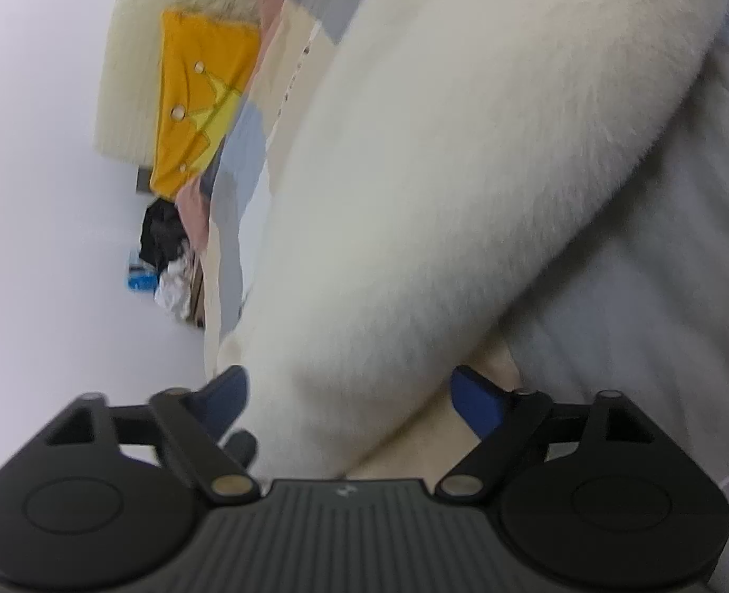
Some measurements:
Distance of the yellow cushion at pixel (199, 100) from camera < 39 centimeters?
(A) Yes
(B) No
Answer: B
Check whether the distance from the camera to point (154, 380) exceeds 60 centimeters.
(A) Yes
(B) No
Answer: A
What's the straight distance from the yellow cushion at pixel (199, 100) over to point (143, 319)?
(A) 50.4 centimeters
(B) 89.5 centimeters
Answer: B
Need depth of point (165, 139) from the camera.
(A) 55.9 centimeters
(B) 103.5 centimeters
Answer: B
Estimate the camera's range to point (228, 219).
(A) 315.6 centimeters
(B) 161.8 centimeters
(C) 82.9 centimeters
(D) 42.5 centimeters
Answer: C
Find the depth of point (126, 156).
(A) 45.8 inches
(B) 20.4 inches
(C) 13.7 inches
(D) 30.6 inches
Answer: A
